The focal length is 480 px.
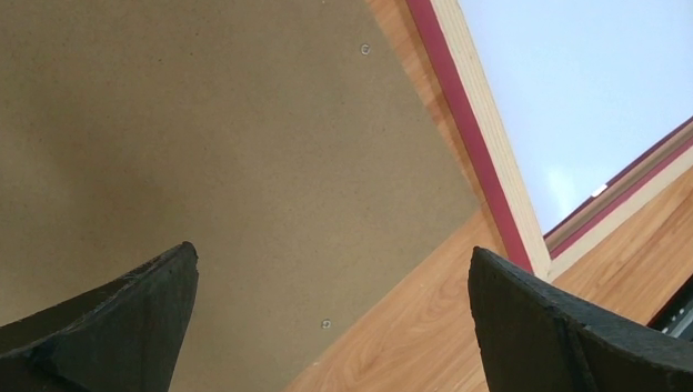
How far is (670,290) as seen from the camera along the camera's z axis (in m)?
0.392

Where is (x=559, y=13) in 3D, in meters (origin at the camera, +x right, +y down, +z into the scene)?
(0.122, -0.105, 0.278)

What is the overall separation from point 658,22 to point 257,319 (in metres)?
0.310

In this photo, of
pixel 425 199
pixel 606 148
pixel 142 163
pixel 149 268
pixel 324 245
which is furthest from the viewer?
pixel 606 148

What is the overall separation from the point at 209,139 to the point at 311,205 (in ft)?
0.198

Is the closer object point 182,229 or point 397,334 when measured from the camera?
point 182,229

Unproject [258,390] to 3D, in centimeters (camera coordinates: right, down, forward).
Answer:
(-4.7, 10.4, 25.4)

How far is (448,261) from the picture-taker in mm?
291

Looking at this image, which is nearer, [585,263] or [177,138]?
[177,138]

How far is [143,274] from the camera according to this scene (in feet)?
0.366

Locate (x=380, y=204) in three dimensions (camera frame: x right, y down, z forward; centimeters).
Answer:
(1.8, 0.5, 25.9)

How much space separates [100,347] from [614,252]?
1.178ft

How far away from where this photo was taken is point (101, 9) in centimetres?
18.6

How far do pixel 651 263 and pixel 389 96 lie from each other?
0.270 m

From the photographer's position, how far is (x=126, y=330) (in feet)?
0.318

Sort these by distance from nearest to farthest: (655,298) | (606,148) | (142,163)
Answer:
(142,163) < (606,148) < (655,298)

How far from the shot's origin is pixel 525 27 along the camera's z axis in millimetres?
270

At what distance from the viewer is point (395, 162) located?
25.7 centimetres

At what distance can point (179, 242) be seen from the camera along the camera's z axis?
219mm

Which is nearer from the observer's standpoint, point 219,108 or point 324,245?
point 219,108

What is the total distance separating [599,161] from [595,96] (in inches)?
1.70

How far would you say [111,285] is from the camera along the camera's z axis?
0.105 m

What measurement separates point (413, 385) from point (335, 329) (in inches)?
3.01
